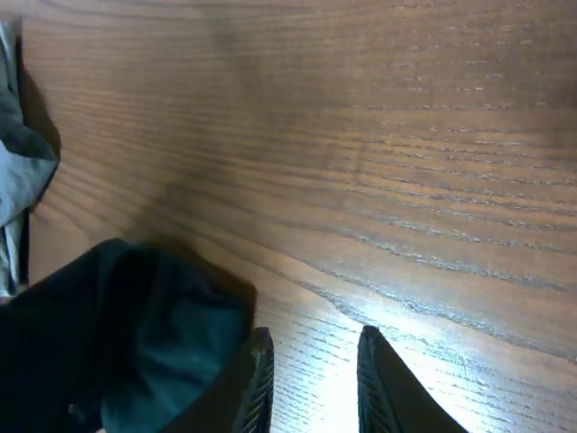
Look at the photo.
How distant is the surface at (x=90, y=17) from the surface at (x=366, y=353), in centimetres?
Estimated: 41.3cm.

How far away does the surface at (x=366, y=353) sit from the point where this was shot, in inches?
3.3in from the camera.

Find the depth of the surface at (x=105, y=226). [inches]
I'd estimate 14.1in.

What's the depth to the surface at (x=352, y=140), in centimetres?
23.0cm, roughly.

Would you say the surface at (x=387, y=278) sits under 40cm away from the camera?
Yes.

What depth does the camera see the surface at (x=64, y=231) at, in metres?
Roughly 0.393m.

